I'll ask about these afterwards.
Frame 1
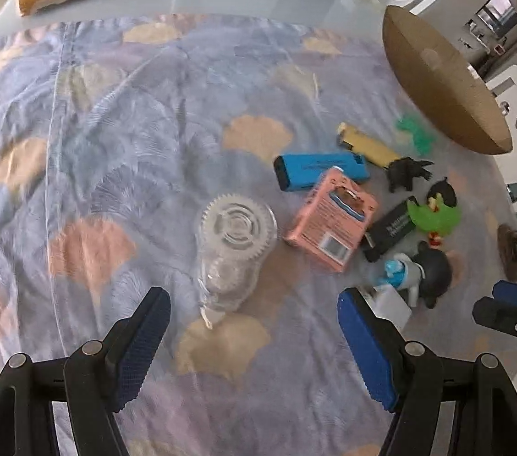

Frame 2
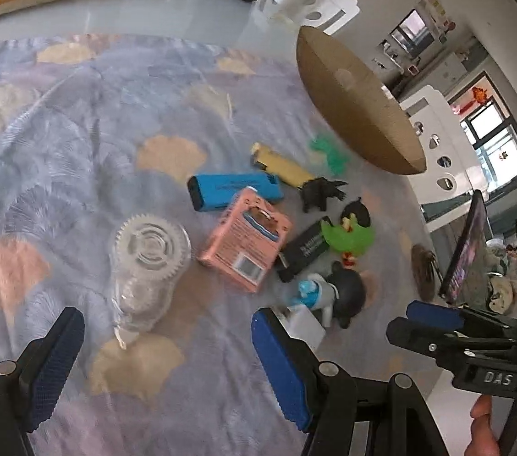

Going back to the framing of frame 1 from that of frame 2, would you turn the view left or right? left
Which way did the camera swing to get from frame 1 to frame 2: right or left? right
